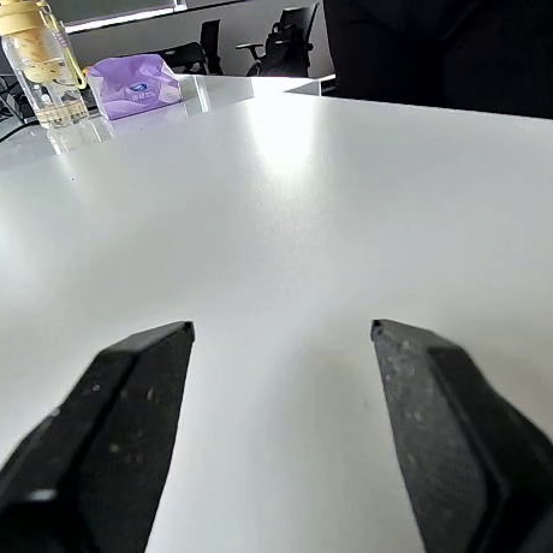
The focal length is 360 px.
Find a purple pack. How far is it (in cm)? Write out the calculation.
Pixel: (129, 84)
Edges: (94, 93), (172, 72)
Size in the image = √((172 − 94)² + (93 − 72)²) = 81 px
True size ≈ 11.5 cm
Depth = focal length × true size / size in the image = 360 × 11.5 / 81 = 51.1 cm
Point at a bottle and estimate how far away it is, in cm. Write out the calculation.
Pixel: (35, 45)
Edges: (14, 71), (70, 46)
Size in the image = √((70 − 14)² + (71 − 46)²) = 61 px
True size ≈ 8.7 cm
Depth = focal length × true size / size in the image = 360 × 8.7 / 61 = 51.3 cm
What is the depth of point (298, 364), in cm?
11.5
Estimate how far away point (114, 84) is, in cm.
52.2
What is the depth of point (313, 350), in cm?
12.0
